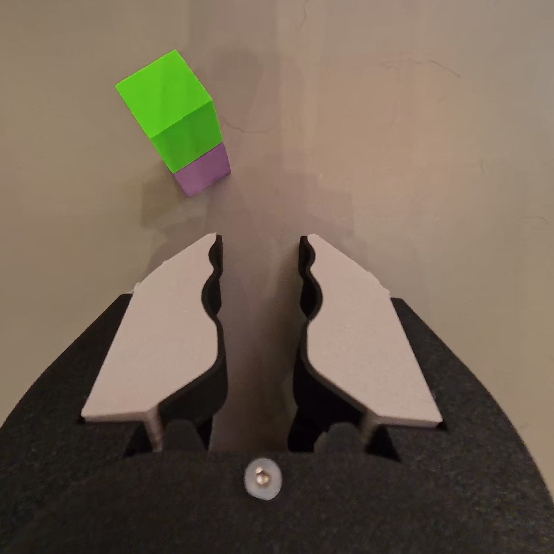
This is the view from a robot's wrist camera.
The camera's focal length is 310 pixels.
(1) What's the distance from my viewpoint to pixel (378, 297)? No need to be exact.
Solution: 9 cm or so.
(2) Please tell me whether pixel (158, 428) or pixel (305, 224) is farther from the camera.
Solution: Pixel (305, 224) sits farther back.
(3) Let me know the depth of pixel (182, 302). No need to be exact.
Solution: I'd say 9 cm.
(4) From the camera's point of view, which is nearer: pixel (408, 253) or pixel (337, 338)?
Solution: Pixel (337, 338) is closer.
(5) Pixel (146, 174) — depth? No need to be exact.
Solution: 15 cm, roughly.
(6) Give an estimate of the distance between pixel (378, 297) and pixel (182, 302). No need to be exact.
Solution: About 6 cm.
